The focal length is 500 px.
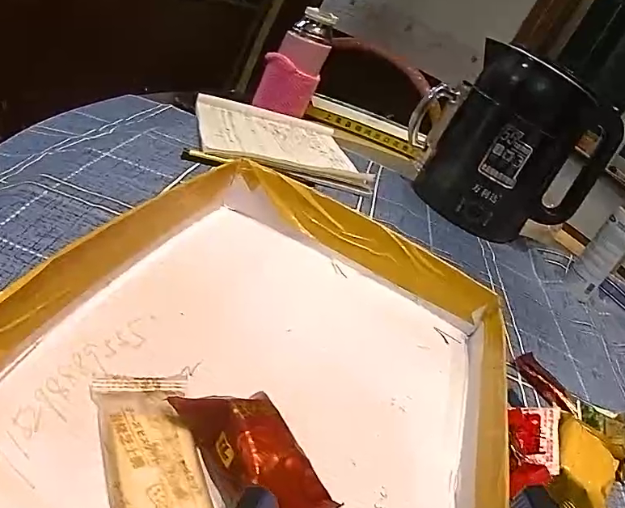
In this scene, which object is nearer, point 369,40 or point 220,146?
point 220,146

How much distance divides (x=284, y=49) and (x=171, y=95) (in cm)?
17.6

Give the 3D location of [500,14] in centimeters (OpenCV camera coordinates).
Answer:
(63.2, -92.0, 159.9)

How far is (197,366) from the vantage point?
24.2 cm

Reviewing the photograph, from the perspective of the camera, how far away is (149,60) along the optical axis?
138.2 centimetres

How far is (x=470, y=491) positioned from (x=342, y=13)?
2050mm

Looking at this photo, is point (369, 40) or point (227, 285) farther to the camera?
point (369, 40)

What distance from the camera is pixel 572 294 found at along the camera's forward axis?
0.573 metres

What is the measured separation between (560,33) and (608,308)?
4.608 ft

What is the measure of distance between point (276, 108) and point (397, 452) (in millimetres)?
570

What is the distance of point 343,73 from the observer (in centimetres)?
182.1

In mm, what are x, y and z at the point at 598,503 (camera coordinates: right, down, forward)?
(167, 142, 230)

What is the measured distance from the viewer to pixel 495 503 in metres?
0.190

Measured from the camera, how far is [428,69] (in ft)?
5.884

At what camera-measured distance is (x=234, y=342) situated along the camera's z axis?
10.49 inches

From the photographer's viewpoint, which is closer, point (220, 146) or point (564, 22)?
point (220, 146)

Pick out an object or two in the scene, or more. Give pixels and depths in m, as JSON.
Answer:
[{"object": "blue checked tablecloth", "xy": [15, 209], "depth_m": 0.297}, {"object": "red foil pack", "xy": [258, 451], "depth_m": 0.173}, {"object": "shallow tray", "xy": [363, 233], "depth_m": 0.380}, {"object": "spray bottle", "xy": [614, 233], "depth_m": 0.536}, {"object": "pink-sleeved bottle", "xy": [290, 71], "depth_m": 0.671}, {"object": "notebook", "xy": [274, 140], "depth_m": 0.570}]

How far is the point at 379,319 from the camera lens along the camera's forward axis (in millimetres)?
342
